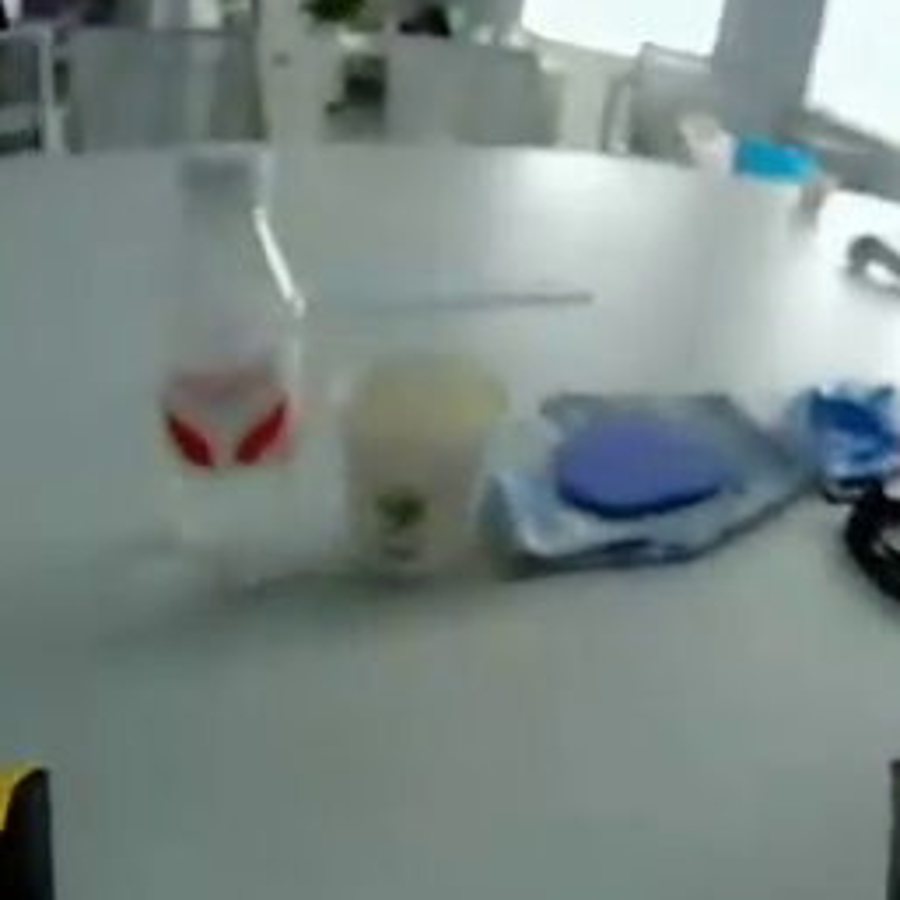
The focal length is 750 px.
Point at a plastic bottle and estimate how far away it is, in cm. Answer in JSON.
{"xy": [232, 306], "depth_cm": 24.0}
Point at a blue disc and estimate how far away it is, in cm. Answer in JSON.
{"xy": [625, 464], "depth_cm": 40.1}
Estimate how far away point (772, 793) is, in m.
0.248
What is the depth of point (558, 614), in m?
0.319
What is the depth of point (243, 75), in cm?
148.0
